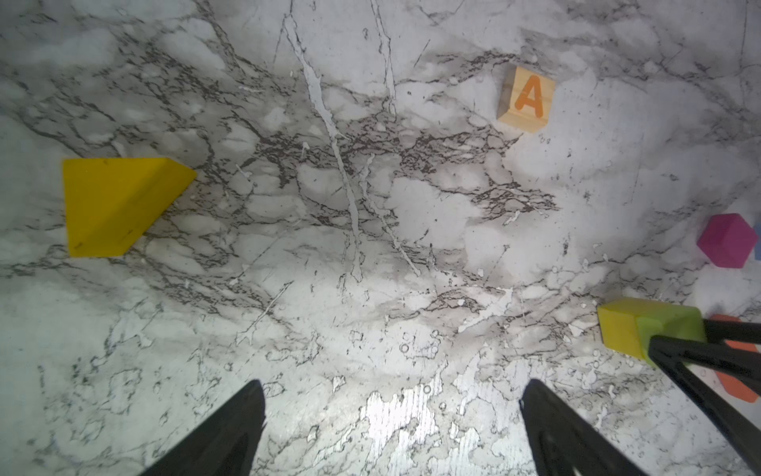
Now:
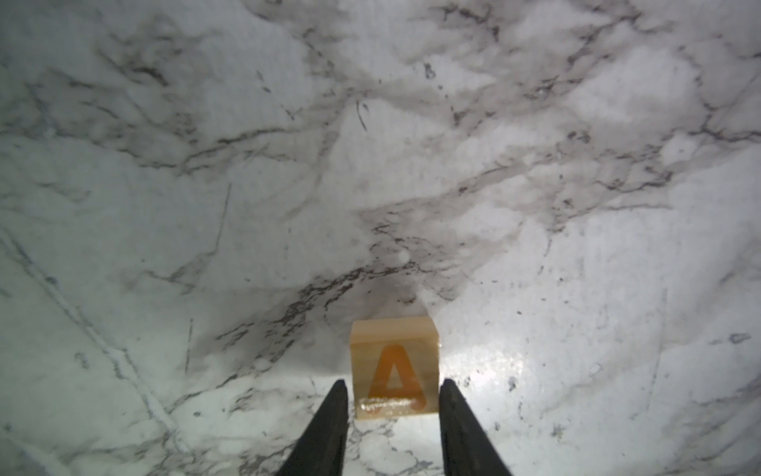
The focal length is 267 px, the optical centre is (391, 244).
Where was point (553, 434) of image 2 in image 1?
[584, 196]
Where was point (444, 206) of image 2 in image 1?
[556, 44]
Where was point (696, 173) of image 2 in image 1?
[657, 81]
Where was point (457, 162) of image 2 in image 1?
[565, 27]
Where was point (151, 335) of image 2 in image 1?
[406, 38]
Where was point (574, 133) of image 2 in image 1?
[612, 39]
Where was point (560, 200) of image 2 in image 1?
[603, 65]
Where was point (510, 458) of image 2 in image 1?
[560, 202]
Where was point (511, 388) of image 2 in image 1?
[568, 156]
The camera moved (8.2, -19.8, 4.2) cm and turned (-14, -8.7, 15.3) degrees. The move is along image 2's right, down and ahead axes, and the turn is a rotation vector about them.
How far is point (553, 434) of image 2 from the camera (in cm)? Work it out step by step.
In image 1: (584, 196)
Lens distortion: small, but non-square pixels can throw off triangulation
Depth by eye ≈ 11.8 cm
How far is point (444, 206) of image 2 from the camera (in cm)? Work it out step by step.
In image 1: (556, 44)
Lens distortion: small, but non-square pixels can throw off triangulation
Depth by eye ≈ 9.5 cm
